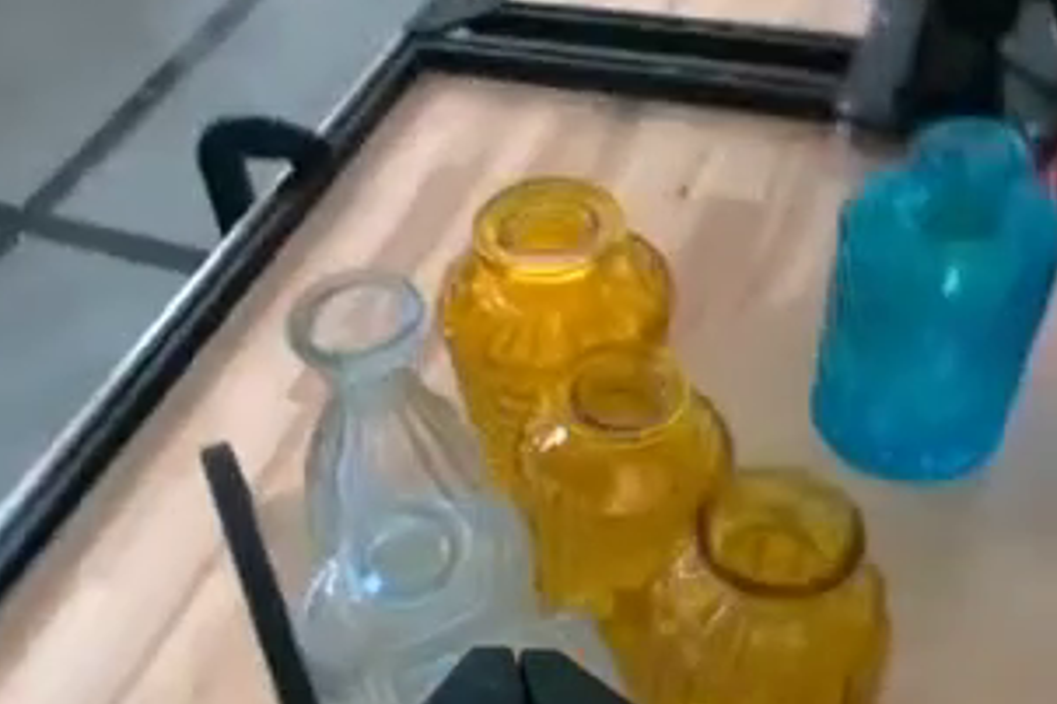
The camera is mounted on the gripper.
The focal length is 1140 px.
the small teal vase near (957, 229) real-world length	11 cm
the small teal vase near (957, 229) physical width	6 cm
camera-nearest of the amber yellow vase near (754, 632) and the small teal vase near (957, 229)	the amber yellow vase
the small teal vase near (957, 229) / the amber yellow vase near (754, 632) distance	14 cm
